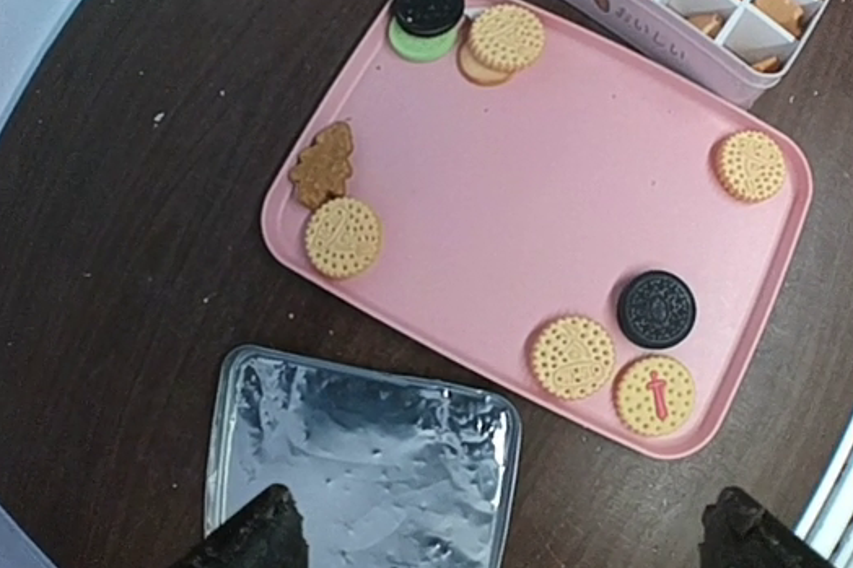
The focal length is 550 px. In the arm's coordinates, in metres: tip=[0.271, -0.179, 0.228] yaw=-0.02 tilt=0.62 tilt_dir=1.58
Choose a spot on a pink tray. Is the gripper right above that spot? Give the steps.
Pink tray: pixel (524, 194)
Spot straight below the gripper: (509, 404)
Error right in the image ≈ 0.009 m
Error up in the image ≈ 0.123 m
Image right, in the arm's axes = (cos(yaw), sin(yaw)) = (cos(-0.02), sin(-0.02)) = (1.000, -0.020)
Image up, in the arm's axes = (-sin(yaw), cos(yaw)) = (0.020, 1.000)
Move = error right · image right + error up · image up = 0.009 · (1.000, -0.020) + 0.123 · (0.020, 1.000) = (0.011, 0.123) m
New position = tip + move = (0.271, -0.179) + (0.011, 0.123) = (0.282, -0.056) m
Length of the move = √(0.011² + 0.123²) = 0.123 m
Lined up (within 0.02 m)? 0.123 ≥ 0.02, so no
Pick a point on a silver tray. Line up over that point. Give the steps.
Silver tray: pixel (398, 466)
Spot straight below the gripper: (509, 404)
Error right in the image ≈ -0.065 m
Error up in the image ≈ -0.040 m
Image right, in the arm's axes = (cos(yaw), sin(yaw)) = (cos(-0.02), sin(-0.02)) = (1.000, -0.020)
Image up, in the arm's axes = (-sin(yaw), cos(yaw)) = (0.020, 1.000)
Move = error right · image right + error up · image up = -0.065 · (1.000, -0.020) + (-0.040) · (0.020, 1.000) = (-0.066, -0.039) m
New position = tip + move = (0.271, -0.179) + (-0.066, -0.039) = (0.205, -0.218) m
Length of the move = √((-0.066)² + (-0.039)²) = 0.077 m
Lined up before the move (within 0.02 m)? 0.077 ≥ 0.02, so no
